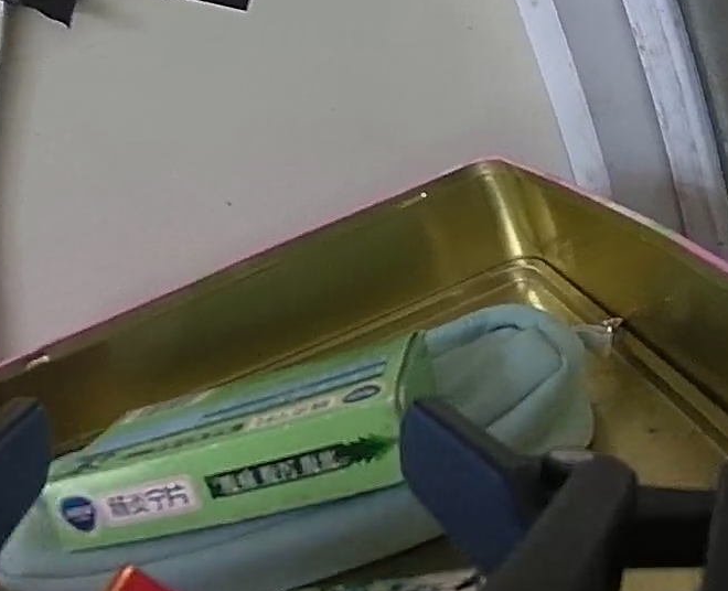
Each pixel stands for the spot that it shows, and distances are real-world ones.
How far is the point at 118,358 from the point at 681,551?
0.349 m

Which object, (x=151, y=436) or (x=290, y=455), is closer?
(x=290, y=455)

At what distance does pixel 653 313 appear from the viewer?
0.277 metres

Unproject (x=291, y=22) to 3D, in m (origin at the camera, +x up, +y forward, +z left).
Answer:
(0.150, 0.434, 0.038)

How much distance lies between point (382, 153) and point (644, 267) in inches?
9.10

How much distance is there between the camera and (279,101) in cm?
44.4

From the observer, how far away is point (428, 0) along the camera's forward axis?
0.454m

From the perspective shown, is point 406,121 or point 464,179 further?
point 406,121

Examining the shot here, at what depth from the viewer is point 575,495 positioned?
9.1 centimetres

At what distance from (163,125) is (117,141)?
2.7 cm

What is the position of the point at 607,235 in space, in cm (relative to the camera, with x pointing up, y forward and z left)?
(2.0, 28.9, -8.9)

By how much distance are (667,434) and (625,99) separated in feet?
0.874

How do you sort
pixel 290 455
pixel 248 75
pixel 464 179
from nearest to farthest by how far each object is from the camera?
1. pixel 290 455
2. pixel 464 179
3. pixel 248 75

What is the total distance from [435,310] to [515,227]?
0.188 ft

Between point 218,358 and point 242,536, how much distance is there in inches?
6.94

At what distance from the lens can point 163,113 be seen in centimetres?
42.7

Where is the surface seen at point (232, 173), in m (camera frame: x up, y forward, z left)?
(0.067, 0.447, 0.072)

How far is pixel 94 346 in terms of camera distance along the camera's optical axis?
15.60 inches

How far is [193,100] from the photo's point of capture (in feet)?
1.410

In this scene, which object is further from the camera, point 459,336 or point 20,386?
point 20,386

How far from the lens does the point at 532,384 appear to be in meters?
0.255

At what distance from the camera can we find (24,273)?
16.81 inches

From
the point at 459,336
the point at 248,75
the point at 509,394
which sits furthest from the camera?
the point at 248,75
